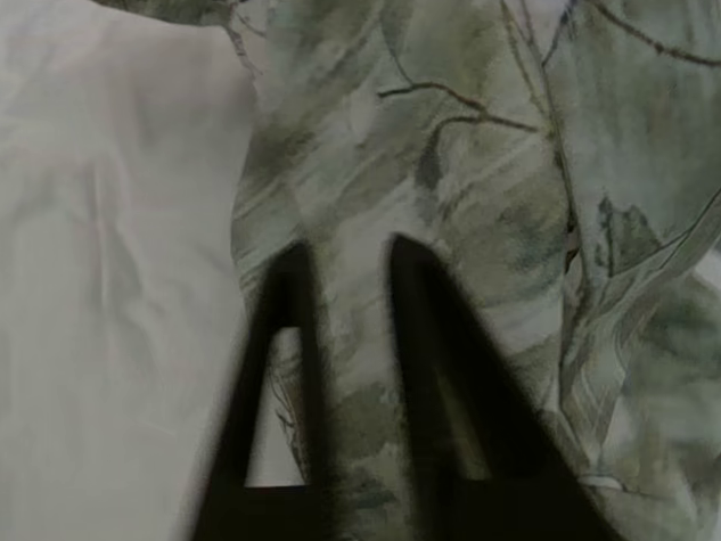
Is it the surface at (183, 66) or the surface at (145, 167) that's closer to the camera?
The surface at (145, 167)
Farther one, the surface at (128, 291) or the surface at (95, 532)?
The surface at (128, 291)
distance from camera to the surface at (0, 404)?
0.301 metres
